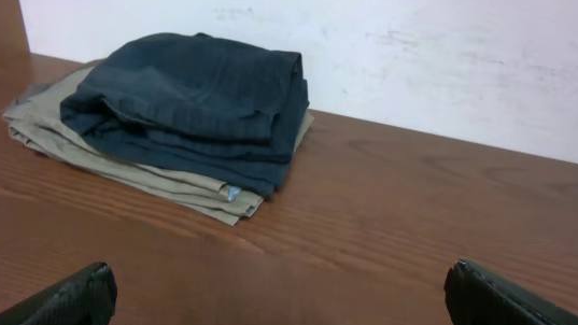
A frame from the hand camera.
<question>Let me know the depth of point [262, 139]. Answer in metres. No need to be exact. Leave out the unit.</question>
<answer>0.36</answer>
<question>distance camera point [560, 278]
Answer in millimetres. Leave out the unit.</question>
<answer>361</answer>
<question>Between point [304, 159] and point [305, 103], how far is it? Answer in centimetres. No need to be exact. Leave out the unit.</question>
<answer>8</answer>
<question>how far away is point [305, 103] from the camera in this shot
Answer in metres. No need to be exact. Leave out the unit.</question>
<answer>0.48</answer>
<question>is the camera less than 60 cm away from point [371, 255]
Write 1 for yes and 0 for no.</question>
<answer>1</answer>
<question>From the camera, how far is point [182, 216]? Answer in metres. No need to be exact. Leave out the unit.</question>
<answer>0.34</answer>
